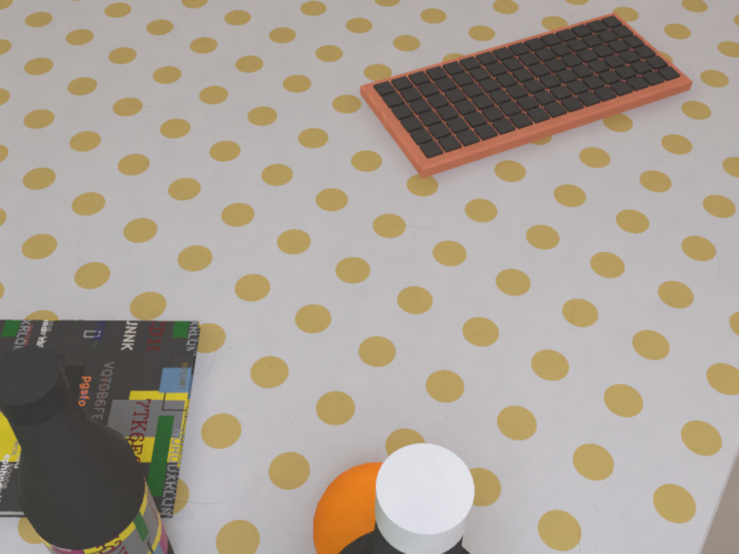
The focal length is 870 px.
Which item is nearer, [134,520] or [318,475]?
[134,520]

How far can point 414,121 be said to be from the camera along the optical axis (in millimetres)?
806

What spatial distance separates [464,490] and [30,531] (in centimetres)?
40.4

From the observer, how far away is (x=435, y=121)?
2.645 feet

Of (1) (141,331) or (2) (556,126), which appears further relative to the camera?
(2) (556,126)

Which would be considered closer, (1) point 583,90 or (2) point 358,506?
(2) point 358,506

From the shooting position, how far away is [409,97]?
828mm

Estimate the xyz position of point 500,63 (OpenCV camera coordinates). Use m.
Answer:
(0.130, -0.212, 0.864)

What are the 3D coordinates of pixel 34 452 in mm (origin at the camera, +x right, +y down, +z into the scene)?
(-151, 79, 394)

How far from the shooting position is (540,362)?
658 millimetres

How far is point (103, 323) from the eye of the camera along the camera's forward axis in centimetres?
66.2

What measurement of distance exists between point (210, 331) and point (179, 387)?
0.06 m

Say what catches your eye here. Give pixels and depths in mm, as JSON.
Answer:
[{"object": "bottle", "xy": [74, 466], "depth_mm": 407}, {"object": "keyboard", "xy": [520, 92], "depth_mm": 835}]

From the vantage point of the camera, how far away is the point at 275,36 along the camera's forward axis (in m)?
0.91

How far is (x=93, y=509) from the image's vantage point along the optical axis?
0.42m

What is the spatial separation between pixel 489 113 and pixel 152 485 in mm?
454

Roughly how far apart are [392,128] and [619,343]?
0.29m

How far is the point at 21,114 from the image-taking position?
829 mm
